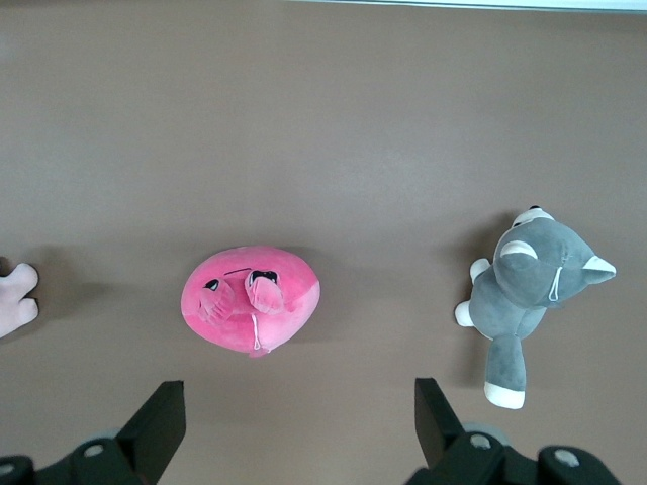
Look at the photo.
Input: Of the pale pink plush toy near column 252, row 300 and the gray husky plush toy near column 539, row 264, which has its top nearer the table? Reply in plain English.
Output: The one that's less tall is the gray husky plush toy.
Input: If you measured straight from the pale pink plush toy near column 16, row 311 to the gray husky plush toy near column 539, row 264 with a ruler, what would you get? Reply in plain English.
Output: The gray husky plush toy near column 539, row 264 lies at a distance from the pale pink plush toy near column 16, row 311 of about 29.4 inches.
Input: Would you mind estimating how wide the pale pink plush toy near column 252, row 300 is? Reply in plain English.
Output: The pale pink plush toy near column 252, row 300 has a width of 6.3 inches.
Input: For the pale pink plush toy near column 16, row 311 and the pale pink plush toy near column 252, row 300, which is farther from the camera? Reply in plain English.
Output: Ranking the pale pink plush toy near column 16, row 311 and the pale pink plush toy near column 252, row 300 by depth, the farther comes out as the pale pink plush toy near column 16, row 311.
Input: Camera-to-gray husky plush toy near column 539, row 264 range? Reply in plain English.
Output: The gray husky plush toy near column 539, row 264 is at a depth of 18.6 inches.
